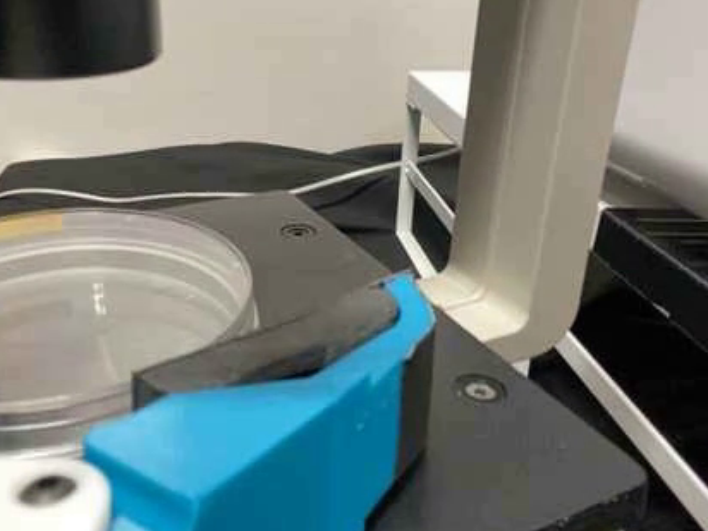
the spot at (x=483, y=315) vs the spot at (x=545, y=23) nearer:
the spot at (x=545, y=23)
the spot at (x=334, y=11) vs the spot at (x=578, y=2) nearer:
the spot at (x=578, y=2)
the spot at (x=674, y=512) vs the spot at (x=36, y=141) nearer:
the spot at (x=674, y=512)
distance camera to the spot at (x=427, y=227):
68 centimeters
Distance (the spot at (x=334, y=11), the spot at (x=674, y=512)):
63 centimeters
